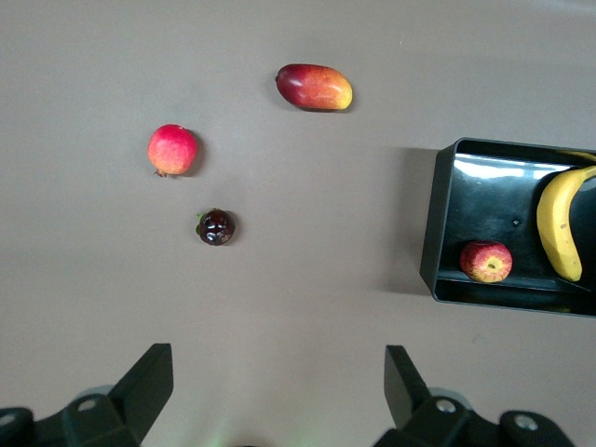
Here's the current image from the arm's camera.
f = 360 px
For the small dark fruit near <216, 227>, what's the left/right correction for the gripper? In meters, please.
left by 0.128 m
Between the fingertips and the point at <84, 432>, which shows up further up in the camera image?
the fingertips
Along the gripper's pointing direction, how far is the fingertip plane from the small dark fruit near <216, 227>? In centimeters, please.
roughly 42.9 cm
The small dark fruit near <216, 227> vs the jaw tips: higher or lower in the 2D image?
higher
